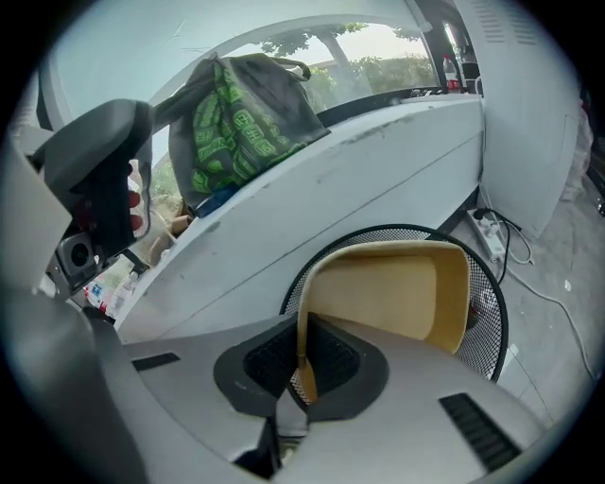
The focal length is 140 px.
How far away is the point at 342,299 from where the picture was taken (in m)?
0.115

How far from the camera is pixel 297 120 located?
0.773ft

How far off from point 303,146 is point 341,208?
0.151m

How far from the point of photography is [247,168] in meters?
0.211

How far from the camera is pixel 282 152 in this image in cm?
21.9

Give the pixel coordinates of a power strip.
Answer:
(487, 222)

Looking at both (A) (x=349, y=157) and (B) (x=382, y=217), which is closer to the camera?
(A) (x=349, y=157)

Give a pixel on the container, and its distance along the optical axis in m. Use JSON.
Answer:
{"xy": [388, 294], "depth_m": 0.119}

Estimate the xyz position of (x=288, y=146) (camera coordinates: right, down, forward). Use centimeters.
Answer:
(-2.7, -16.7, 22.3)

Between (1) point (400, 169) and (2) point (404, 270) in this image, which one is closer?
(2) point (404, 270)

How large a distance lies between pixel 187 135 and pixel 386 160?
1.122 ft

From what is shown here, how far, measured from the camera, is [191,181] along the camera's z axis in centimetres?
23.0

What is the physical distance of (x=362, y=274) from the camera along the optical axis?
4.60 inches

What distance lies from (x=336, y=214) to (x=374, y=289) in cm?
11.4

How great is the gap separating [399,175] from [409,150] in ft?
0.153

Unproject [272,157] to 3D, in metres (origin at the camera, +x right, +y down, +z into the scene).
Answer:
(-0.052, -0.141, 0.214)

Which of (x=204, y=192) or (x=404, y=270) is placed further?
(x=204, y=192)

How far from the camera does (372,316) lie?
11.6 centimetres

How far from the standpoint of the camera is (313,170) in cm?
16.4
